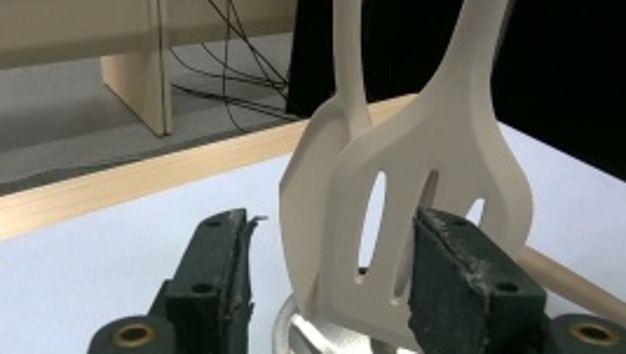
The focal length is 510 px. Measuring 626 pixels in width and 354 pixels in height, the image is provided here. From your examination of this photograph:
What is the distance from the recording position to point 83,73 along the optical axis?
2064 millimetres

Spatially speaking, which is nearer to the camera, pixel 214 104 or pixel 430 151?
pixel 430 151

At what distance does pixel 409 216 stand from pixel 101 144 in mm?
1585

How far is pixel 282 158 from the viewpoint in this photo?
519 mm

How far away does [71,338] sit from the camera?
0.296m

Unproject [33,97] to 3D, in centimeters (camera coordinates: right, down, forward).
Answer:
(-102.6, -29.3, 183.4)

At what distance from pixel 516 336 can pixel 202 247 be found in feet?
0.169

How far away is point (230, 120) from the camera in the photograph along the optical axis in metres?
1.832

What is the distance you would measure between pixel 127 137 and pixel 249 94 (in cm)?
54.1

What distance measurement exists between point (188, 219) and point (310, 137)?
0.183 metres

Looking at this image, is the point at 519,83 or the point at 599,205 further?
the point at 519,83

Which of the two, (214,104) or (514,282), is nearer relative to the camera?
(514,282)

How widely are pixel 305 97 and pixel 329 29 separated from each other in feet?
0.742

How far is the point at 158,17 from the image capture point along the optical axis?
150.7 cm

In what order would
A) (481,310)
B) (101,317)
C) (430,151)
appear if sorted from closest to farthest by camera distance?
(481,310) → (430,151) → (101,317)

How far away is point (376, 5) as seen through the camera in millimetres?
1391

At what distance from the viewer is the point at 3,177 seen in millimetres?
1392

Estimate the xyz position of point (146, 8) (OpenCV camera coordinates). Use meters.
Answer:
(-0.486, -0.490, 1.489)

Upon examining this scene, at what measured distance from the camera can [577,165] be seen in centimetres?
55.7

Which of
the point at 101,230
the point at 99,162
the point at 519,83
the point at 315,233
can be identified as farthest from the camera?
the point at 99,162

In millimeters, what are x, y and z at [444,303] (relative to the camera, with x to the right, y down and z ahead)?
(22, 22, 87)

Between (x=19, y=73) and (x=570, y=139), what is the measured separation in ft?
6.409

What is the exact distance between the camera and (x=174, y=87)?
2.019m
